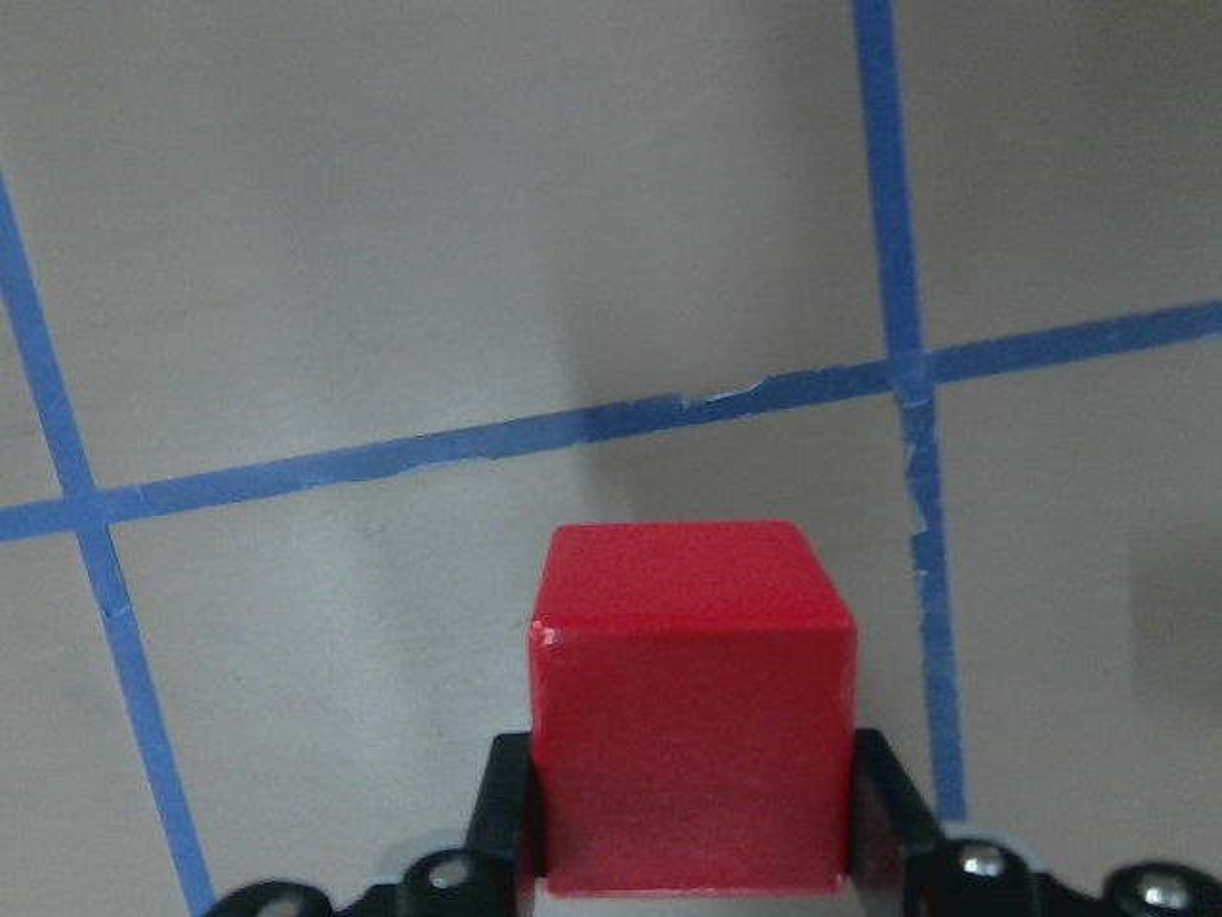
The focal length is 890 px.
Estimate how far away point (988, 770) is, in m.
0.272
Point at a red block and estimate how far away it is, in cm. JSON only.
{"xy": [694, 644], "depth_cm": 13.5}
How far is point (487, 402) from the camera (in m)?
0.253
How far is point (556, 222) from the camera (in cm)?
24.2
